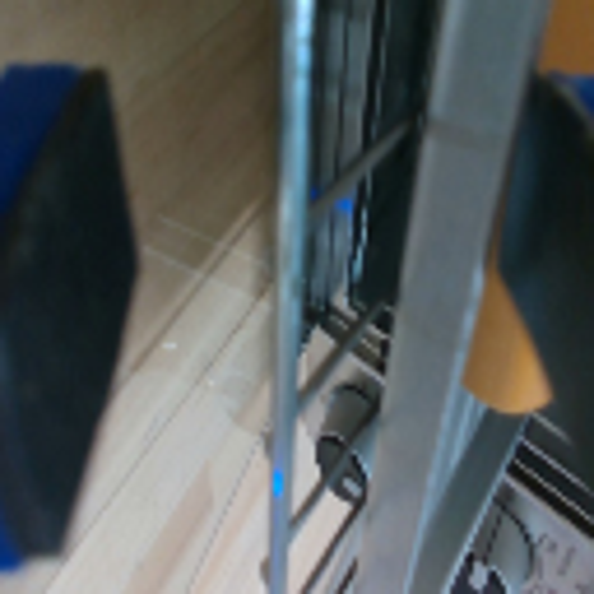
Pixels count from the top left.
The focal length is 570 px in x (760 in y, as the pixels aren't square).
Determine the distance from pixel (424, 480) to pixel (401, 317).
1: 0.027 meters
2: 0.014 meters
1
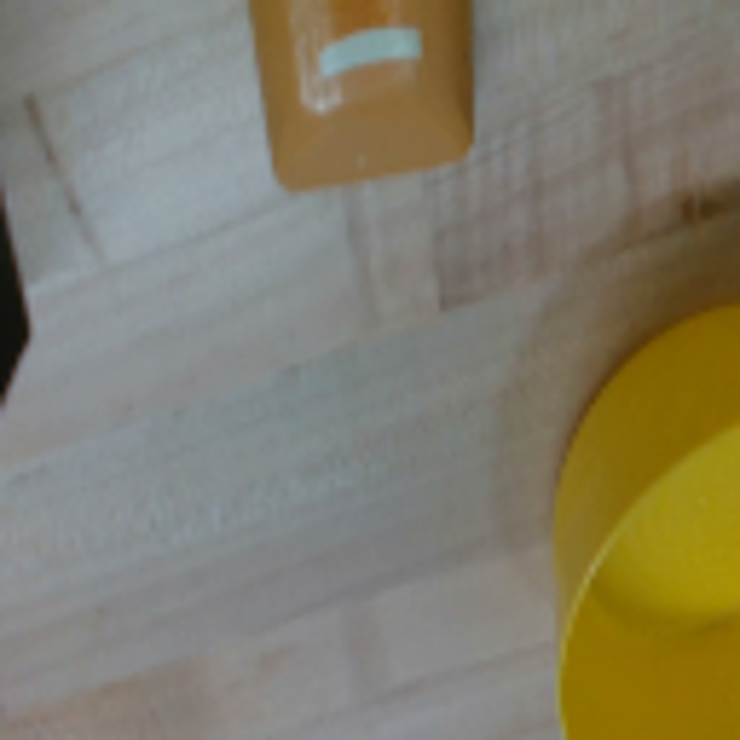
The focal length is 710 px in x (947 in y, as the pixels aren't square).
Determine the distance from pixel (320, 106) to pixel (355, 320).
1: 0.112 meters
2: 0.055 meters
2
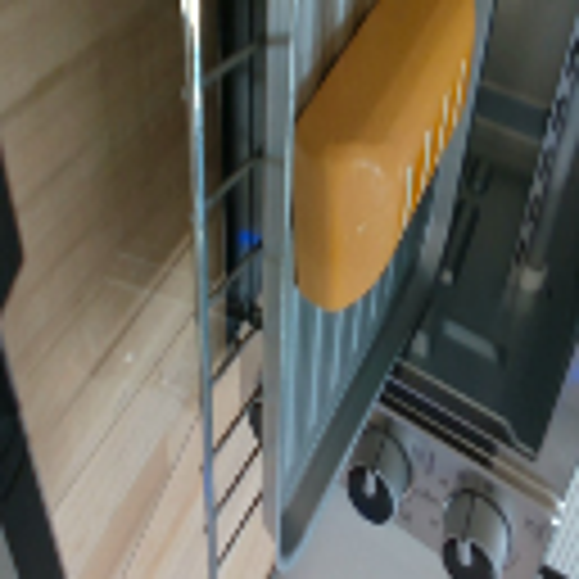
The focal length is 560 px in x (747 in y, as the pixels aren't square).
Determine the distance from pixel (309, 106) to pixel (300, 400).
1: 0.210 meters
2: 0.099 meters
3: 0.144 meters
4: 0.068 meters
2
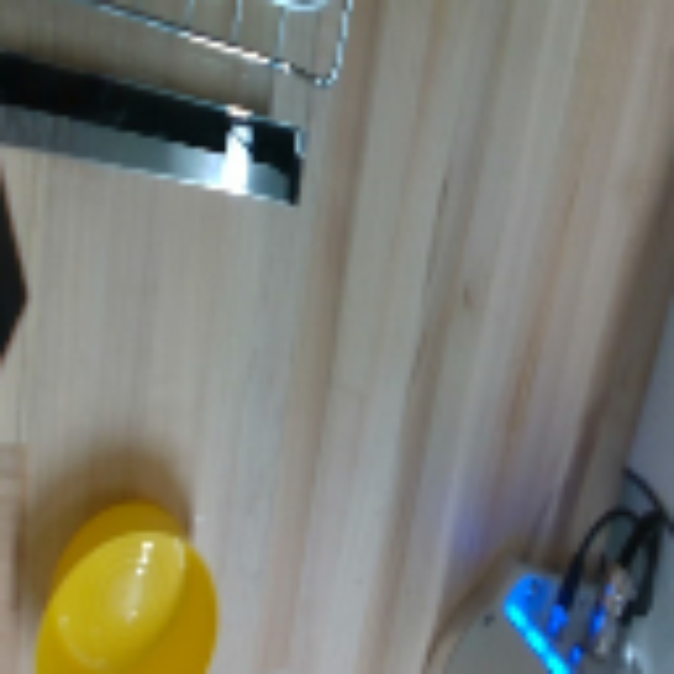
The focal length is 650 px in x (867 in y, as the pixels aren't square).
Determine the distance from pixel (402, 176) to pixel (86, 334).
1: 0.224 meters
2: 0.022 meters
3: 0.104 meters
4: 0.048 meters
1
